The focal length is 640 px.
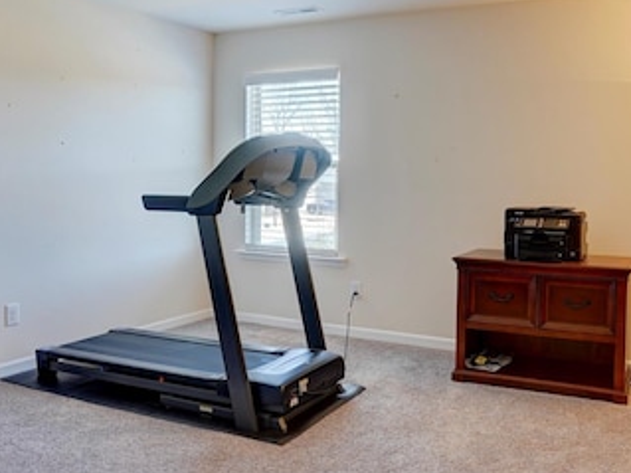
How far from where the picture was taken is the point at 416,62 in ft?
14.8

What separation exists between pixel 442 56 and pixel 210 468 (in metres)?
3.05

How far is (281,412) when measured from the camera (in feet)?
10.3

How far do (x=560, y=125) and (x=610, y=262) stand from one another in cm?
98

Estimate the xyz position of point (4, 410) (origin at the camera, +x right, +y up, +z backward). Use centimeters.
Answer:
(-157, -87, -348)

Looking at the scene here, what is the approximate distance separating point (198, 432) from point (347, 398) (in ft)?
2.67

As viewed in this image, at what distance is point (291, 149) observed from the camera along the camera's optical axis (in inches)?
135

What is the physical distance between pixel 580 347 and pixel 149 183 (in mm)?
3252

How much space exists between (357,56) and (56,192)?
230cm

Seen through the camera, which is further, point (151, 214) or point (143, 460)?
point (151, 214)

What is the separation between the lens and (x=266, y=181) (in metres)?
3.41

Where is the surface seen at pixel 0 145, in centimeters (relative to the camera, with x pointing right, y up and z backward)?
(-187, 56, -394)

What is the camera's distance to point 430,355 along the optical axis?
4.44 metres

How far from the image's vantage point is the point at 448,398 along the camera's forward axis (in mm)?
3578

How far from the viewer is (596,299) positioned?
3.54 metres

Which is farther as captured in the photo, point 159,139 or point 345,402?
point 159,139

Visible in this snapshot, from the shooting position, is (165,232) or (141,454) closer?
(141,454)

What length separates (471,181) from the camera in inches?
173

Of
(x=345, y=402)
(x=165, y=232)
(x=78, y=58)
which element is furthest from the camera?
(x=165, y=232)

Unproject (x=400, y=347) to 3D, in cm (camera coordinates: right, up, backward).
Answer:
(62, -78, -464)

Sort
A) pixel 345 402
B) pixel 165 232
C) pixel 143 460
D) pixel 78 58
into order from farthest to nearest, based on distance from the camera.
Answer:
pixel 165 232 → pixel 78 58 → pixel 345 402 → pixel 143 460

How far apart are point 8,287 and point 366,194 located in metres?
2.43

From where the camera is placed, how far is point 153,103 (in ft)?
16.1
